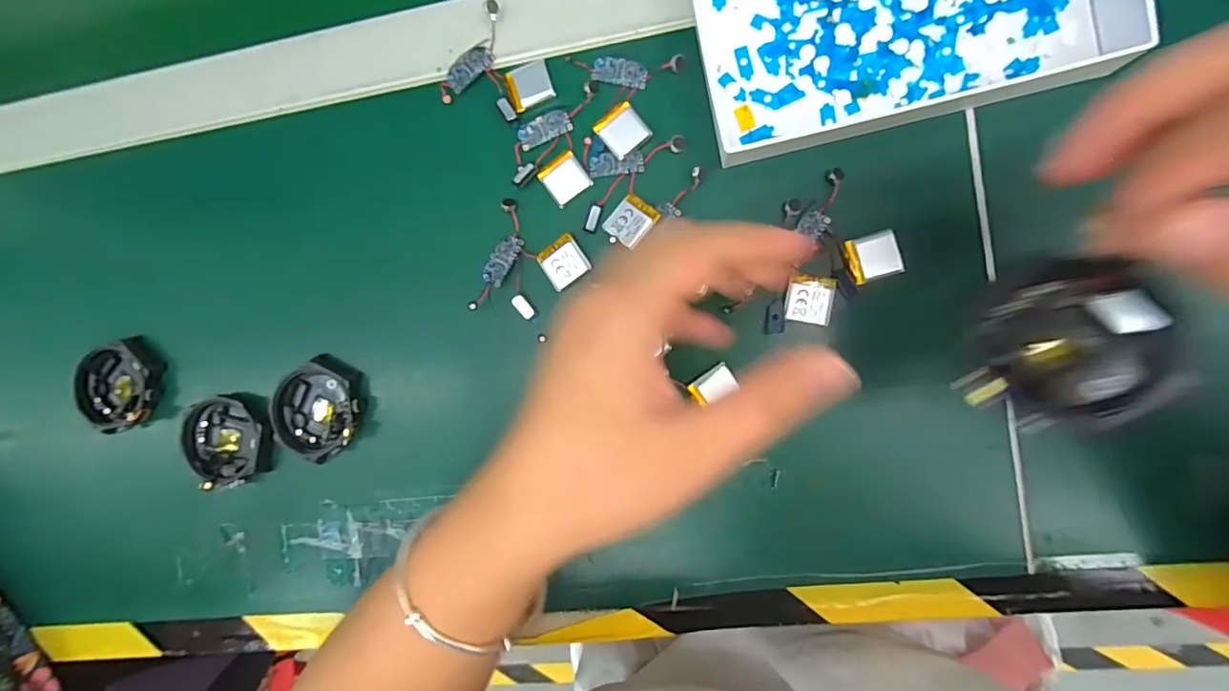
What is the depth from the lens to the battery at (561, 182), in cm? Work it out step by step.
Edges: (547, 190), (582, 165)
True size parallel to the image plane ~ 2.2 cm
Apparent size = sqrt((582 - 547)**2 + (190 - 165)**2) = 43 px
Focal length ~ 530 px
Distance from the camera = focal length * true size / apparent size = 530 * 2.2 / 43 = 27.1 cm
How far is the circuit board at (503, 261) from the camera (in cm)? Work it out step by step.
Edges: (518, 236), (485, 285)
True size parallel to the image plane ~ 3.1 cm
Apparent size = sqrt((518 - 485)**2 + (285 - 236)**2) = 59 px
Distance from the camera = focal length * true size / apparent size = 530 * 3.1 / 59 = 27.8 cm
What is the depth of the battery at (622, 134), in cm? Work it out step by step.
Edges: (604, 144), (639, 116)
True size parallel to the image plane ~ 2.3 cm
Apparent size = sqrt((639 - 604)**2 + (144 - 116)**2) = 45 px
Distance from the camera = focal length * true size / apparent size = 530 * 2.3 / 45 = 27.1 cm
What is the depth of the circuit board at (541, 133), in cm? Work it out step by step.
Edges: (518, 140), (569, 116)
True size parallel to the image plane ~ 3.0 cm
Apparent size = sqrt((569 - 518)**2 + (140 - 116)**2) = 56 px
Distance from the camera = focal length * true size / apparent size = 530 * 3.0 / 56 = 28.4 cm
